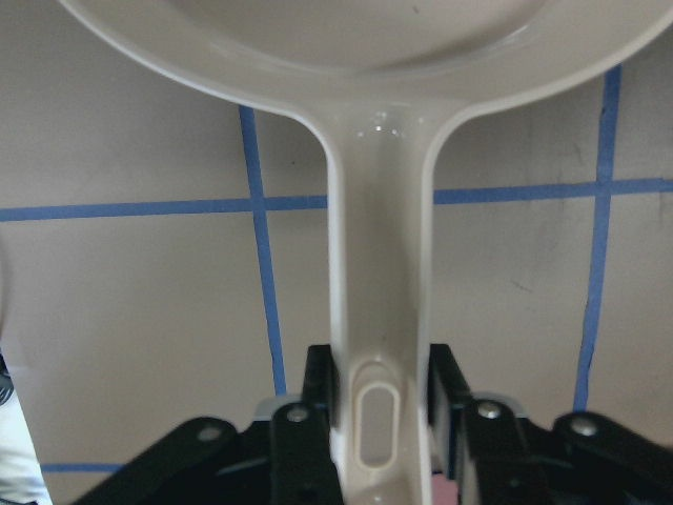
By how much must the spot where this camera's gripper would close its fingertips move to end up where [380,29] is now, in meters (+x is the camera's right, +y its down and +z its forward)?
(0.002, -0.122, 0.025)

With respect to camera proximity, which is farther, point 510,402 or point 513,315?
point 513,315

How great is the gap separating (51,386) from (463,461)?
0.428 meters

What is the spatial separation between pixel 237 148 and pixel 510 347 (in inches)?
9.83

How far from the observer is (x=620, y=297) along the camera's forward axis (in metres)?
0.354

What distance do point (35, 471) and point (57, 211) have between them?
36.6 centimetres

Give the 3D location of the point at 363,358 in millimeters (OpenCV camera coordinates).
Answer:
(6, 33, 152)

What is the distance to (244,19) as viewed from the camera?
180 millimetres

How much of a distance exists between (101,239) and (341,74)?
10.66 inches

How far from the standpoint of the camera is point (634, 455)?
9.4cm

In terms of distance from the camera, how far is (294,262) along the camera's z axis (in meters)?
0.366

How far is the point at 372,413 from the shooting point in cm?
15.4

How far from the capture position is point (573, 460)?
0.100 m

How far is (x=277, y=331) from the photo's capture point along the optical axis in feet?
1.269

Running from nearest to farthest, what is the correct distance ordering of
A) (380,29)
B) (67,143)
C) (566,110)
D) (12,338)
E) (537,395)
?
1. (380,29)
2. (566,110)
3. (67,143)
4. (537,395)
5. (12,338)

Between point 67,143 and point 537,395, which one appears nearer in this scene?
point 67,143

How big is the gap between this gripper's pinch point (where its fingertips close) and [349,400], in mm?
18

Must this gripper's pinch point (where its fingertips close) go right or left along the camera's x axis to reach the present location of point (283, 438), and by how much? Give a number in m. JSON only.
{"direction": "left", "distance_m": 0.024}

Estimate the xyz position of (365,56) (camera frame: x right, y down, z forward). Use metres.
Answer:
(0.008, -0.074, 0.185)

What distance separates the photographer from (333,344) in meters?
0.146

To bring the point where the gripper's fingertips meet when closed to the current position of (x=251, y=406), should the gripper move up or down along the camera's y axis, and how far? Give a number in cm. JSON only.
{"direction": "down", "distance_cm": 9.1}

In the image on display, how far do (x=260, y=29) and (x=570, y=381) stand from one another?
33.9cm

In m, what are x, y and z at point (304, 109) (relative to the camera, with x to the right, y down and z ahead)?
(-0.011, -0.040, 0.138)

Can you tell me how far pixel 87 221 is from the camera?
0.370m

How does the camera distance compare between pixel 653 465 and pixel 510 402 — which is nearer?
pixel 653 465

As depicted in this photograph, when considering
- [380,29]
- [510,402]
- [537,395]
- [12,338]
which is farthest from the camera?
[12,338]
